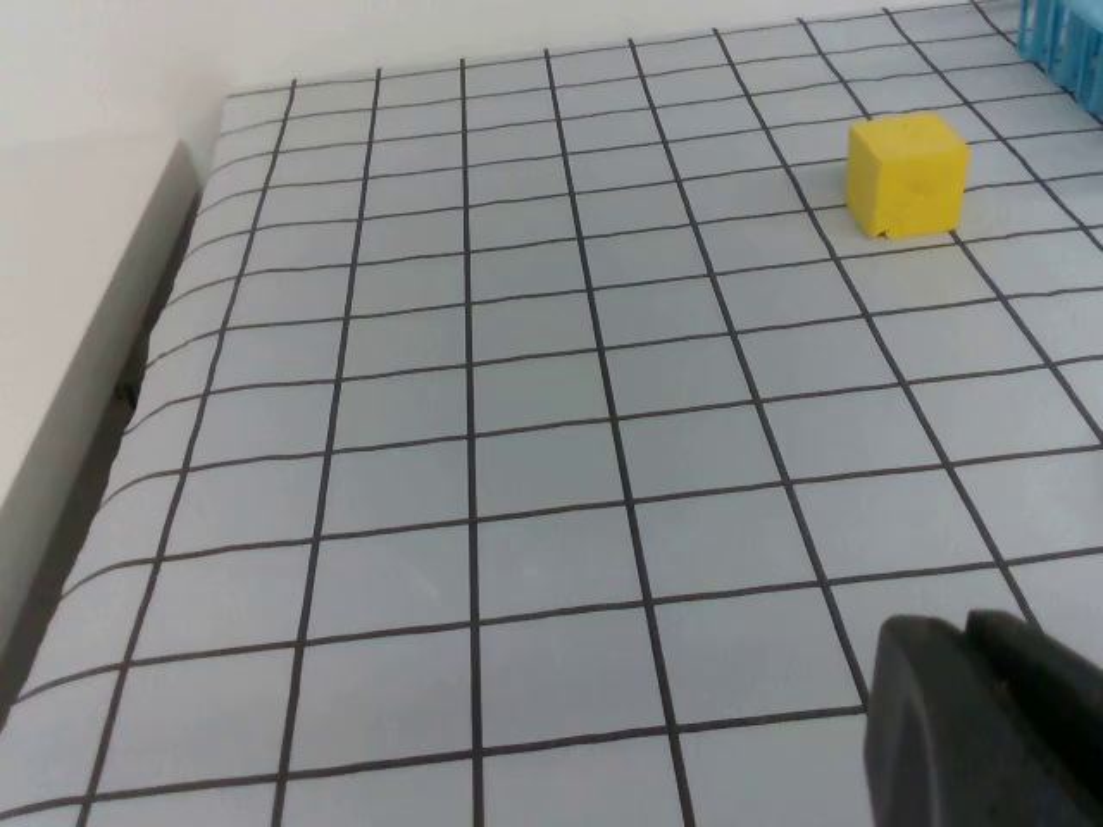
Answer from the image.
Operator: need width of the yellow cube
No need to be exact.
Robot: 2 inches.
